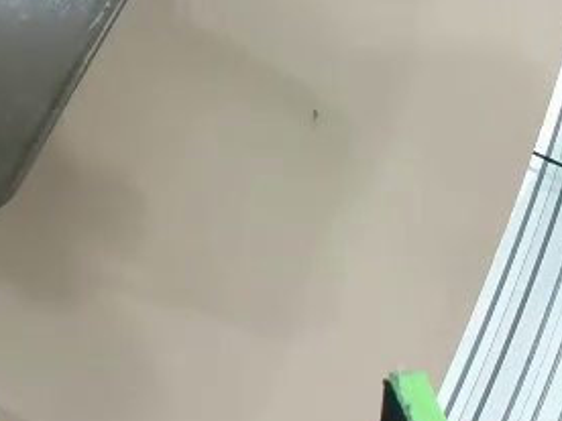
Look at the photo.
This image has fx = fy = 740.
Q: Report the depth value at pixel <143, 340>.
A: Looks like 532 mm.
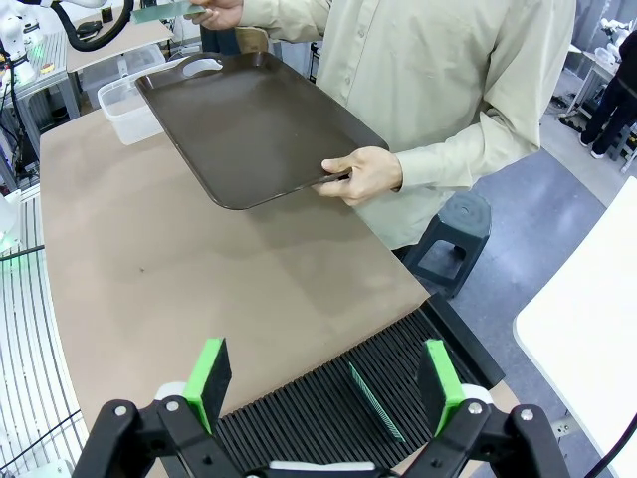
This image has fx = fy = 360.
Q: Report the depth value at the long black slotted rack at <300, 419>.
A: Looks like 442 mm.
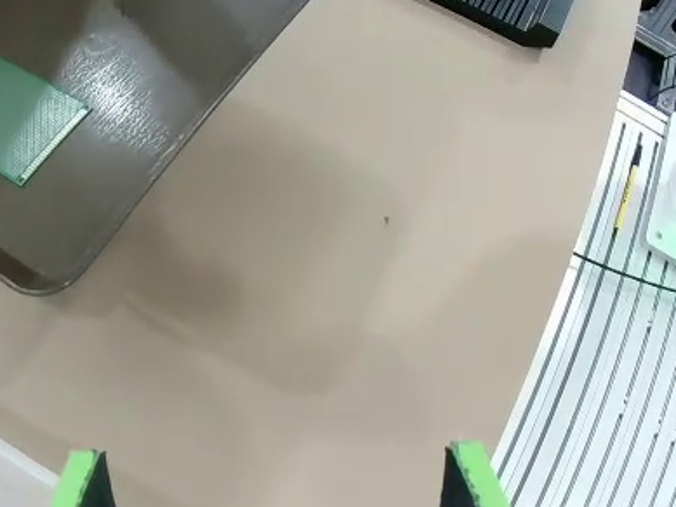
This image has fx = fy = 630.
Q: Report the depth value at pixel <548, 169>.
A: Looks like 650 mm.
